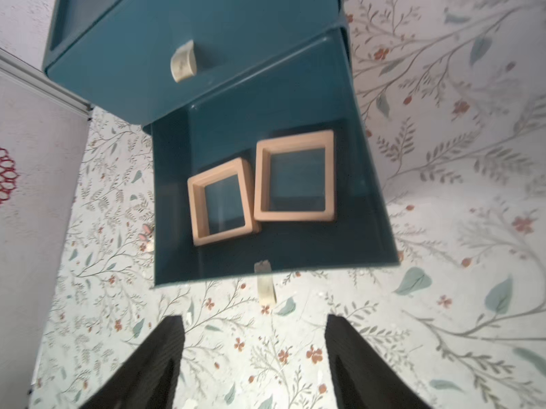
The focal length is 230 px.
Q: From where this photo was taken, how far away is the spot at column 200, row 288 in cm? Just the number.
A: 32.7
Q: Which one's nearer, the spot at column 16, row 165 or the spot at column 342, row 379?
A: spot at column 342, row 379
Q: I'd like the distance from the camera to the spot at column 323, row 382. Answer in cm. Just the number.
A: 25.1
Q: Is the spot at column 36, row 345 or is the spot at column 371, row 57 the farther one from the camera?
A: spot at column 36, row 345
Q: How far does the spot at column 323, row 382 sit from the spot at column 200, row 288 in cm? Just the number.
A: 18.6
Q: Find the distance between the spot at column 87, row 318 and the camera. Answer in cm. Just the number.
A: 40.9
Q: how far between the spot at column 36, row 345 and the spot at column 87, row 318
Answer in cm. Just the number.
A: 25.9
